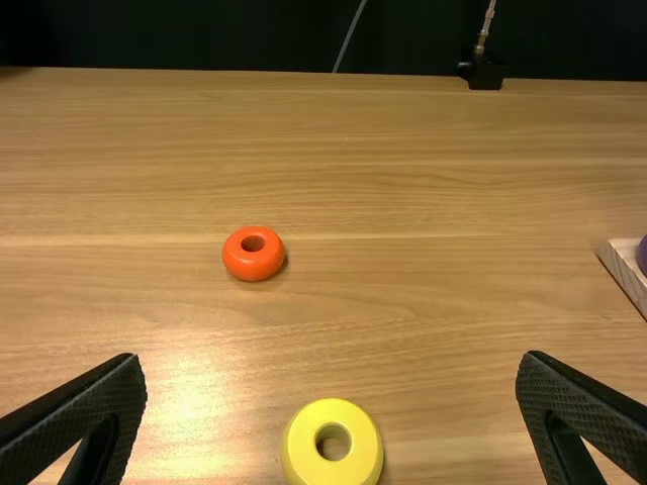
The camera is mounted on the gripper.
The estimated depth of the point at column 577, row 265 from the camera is 304 mm.
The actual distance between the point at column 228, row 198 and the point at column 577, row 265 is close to 287 mm.
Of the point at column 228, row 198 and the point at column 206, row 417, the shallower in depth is the point at column 206, row 417.
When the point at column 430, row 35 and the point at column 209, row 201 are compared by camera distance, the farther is the point at column 430, row 35.
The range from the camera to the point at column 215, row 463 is 189 mm.
